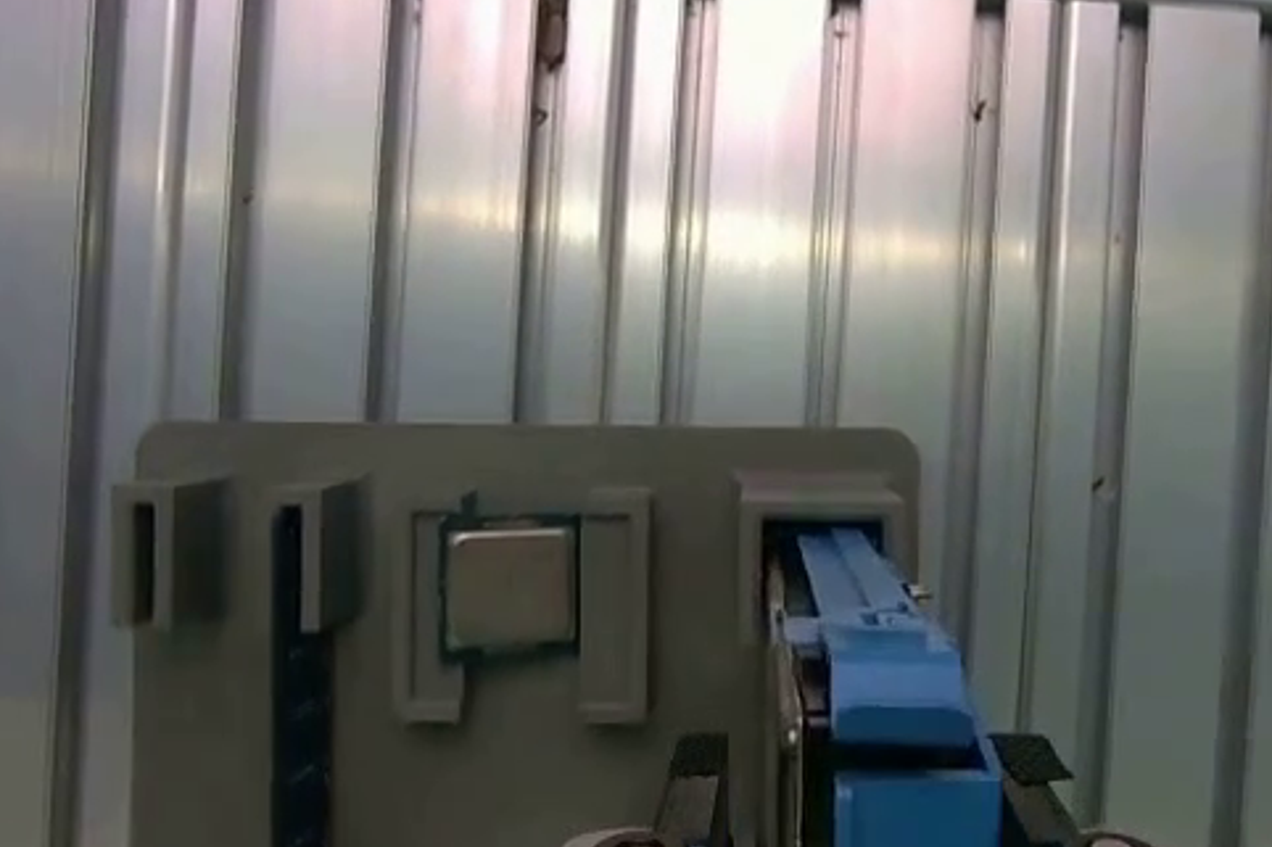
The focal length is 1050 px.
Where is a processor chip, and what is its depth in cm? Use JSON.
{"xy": [508, 587], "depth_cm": 26.6}
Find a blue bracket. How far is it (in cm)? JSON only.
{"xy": [898, 784], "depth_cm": 12.4}
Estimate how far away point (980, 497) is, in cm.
28.7
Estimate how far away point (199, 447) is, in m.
0.27
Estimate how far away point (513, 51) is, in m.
0.28
